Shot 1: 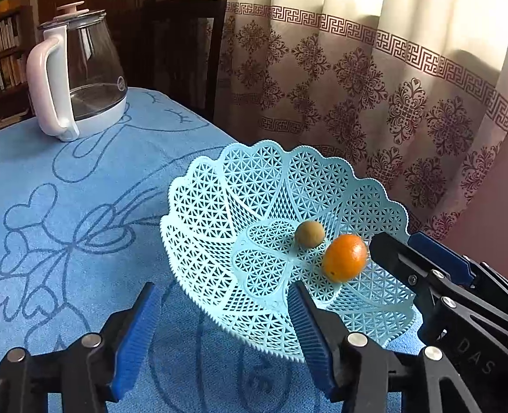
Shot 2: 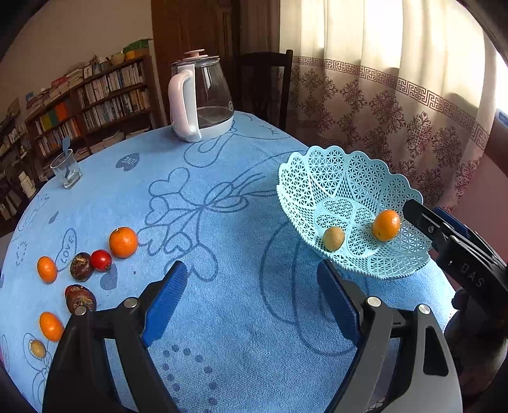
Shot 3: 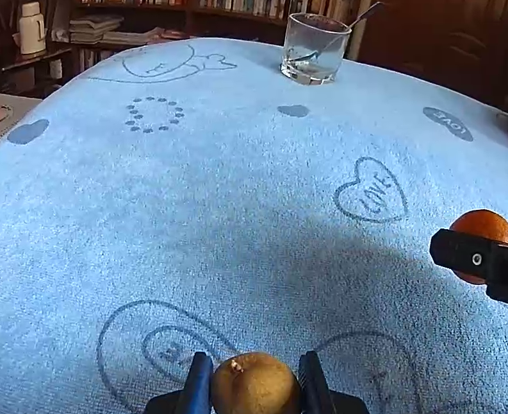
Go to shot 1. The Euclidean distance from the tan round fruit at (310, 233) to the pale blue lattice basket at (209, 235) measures 8.6 centimetres.
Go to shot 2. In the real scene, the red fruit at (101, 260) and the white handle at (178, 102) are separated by 27.7 centimetres, point to point.
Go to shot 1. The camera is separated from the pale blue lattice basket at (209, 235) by 22.6 centimetres.
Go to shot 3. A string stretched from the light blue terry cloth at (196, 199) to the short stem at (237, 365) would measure 15.2 centimetres.
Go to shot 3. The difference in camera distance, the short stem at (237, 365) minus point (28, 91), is -166.1 centimetres.
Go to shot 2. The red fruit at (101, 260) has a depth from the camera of 17.9 centimetres.
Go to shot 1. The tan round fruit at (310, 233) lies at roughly 23.2 centimetres from the camera.
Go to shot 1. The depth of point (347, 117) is 75.2 centimetres.
